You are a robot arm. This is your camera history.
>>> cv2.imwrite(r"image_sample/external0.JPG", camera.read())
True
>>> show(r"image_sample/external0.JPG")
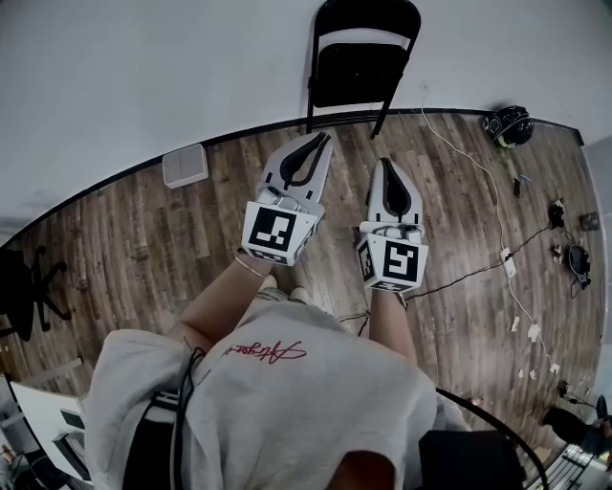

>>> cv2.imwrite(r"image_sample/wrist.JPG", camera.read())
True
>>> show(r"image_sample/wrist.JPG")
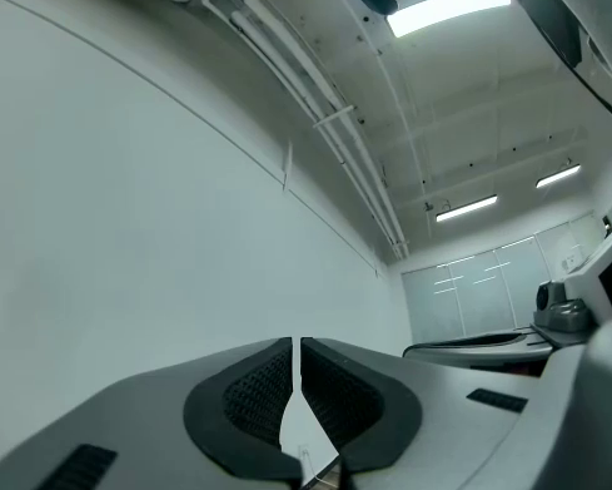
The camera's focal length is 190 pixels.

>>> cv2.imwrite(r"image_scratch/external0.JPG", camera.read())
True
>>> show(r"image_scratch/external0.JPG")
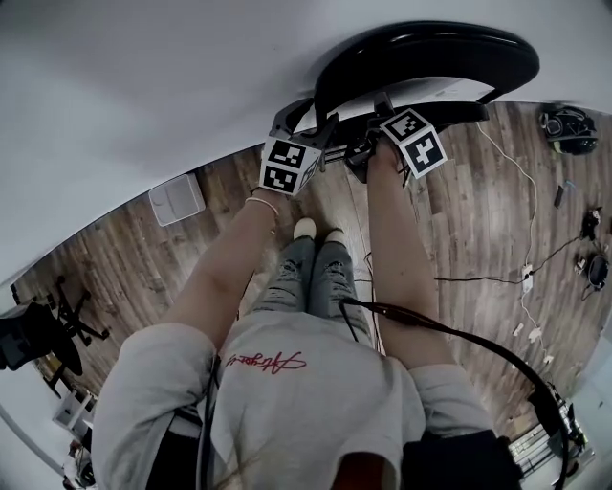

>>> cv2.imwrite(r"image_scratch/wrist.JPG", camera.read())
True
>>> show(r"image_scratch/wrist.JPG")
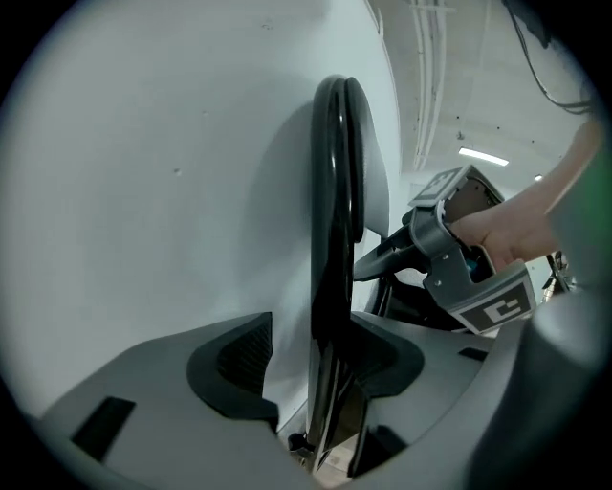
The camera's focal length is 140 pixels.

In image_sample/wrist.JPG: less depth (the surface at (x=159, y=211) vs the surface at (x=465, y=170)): The surface at (x=159, y=211)
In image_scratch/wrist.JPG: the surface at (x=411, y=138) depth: 211 cm
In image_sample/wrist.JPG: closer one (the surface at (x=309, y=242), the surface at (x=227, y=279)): The surface at (x=227, y=279)
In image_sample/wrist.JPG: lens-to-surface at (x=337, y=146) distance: 158 cm
